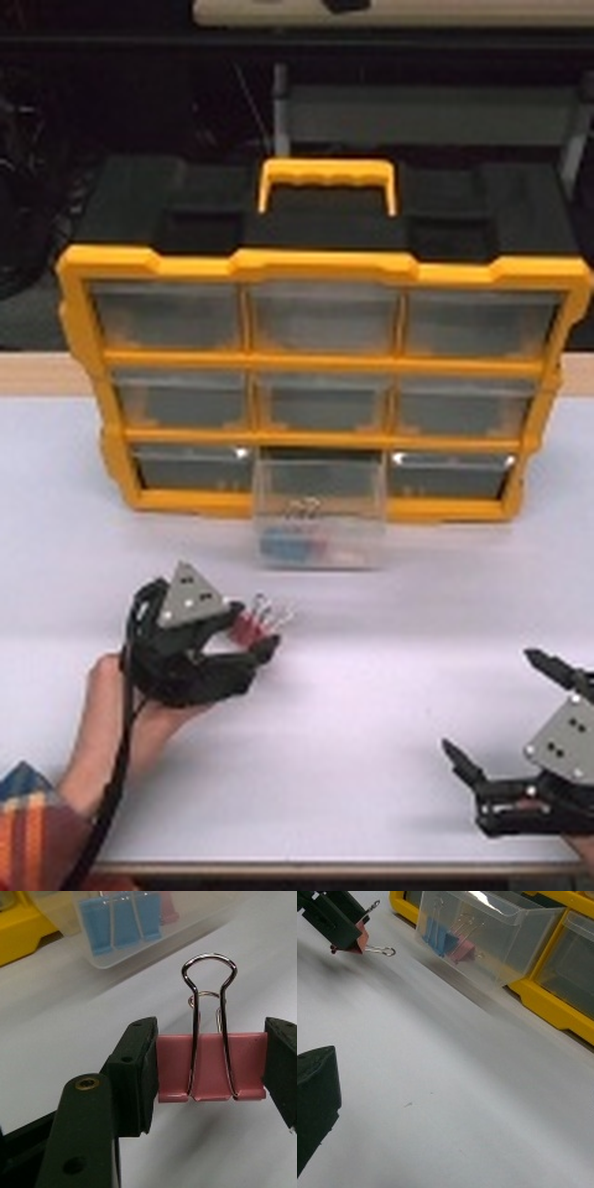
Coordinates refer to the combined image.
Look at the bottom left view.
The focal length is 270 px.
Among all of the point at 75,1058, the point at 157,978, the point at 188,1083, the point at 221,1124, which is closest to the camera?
the point at 188,1083

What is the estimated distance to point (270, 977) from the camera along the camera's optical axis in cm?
17.3

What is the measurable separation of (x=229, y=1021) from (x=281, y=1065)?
7.8cm

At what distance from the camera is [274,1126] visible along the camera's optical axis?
0.397 ft

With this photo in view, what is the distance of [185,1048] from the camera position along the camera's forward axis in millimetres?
93

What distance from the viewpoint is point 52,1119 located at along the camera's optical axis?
0.075 meters

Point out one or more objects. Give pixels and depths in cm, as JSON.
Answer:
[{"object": "pink binder clip", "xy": [212, 1068], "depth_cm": 9.2}]

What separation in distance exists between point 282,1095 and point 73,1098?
61 millimetres

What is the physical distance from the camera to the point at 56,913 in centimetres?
16.5

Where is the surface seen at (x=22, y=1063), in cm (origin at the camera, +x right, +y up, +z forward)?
(-6.4, -1.2, 15.1)

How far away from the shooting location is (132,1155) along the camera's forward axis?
4.76 inches

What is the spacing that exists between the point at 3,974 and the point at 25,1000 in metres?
0.029

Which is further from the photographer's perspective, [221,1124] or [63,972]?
[63,972]

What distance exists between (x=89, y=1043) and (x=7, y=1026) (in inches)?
1.89

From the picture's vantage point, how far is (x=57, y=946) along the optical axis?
20.0 centimetres

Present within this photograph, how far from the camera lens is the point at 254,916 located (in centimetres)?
21.0

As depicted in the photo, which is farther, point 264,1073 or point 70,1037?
point 70,1037

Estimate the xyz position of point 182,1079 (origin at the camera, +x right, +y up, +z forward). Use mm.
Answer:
(12, -14, 92)
